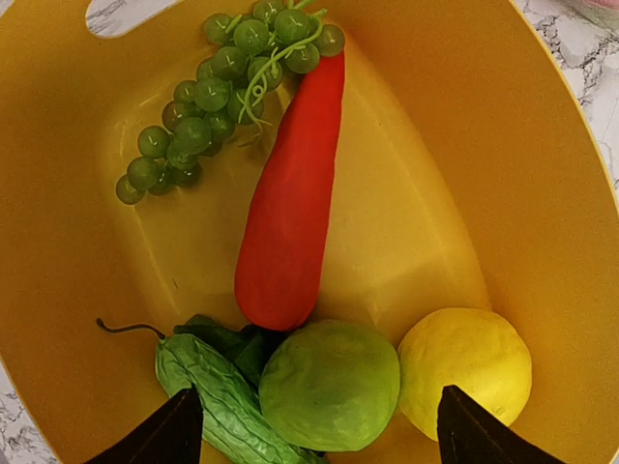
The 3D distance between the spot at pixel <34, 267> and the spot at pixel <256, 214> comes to 10.9 cm.
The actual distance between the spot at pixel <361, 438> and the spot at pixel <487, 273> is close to 11.5 cm.
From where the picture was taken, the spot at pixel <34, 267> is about 10.5 cm away.
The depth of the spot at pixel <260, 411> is 15.0 cm.
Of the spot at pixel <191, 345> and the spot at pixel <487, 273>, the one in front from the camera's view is the spot at pixel <191, 345>.
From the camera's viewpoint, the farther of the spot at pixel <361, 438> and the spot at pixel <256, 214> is the spot at pixel <256, 214>.
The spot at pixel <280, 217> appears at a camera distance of 15.0 cm.
